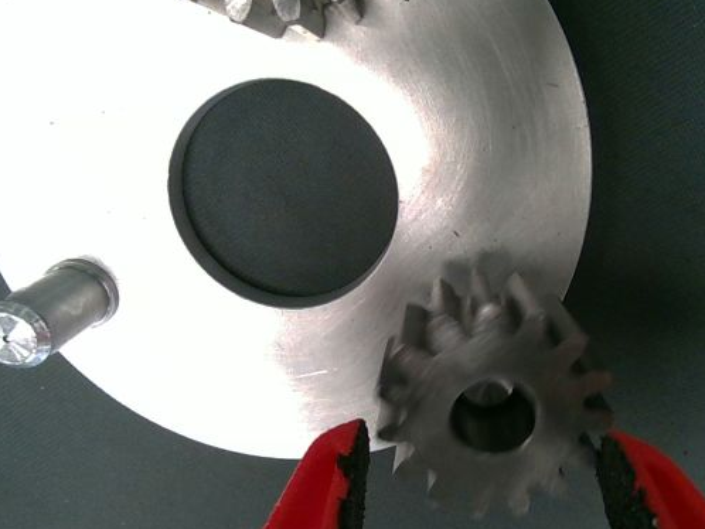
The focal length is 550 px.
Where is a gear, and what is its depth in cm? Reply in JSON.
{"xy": [489, 391], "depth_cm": 10.1}
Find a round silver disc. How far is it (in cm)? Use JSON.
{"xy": [96, 62], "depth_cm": 10.7}
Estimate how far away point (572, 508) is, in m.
0.162
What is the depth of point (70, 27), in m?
0.105
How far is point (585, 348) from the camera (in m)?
0.097
